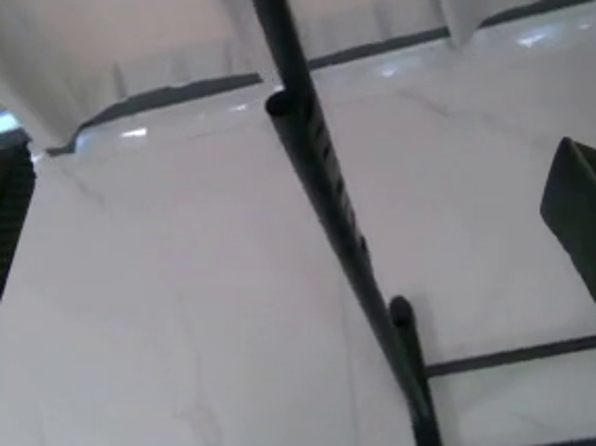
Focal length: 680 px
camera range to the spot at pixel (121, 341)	1.26 m
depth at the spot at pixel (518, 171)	1.24 m
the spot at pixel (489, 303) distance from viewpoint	1.13 m
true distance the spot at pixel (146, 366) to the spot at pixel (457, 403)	0.53 m
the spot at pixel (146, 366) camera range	1.21 m
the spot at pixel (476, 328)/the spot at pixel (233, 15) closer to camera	the spot at pixel (476, 328)
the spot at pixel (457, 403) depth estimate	1.06 m
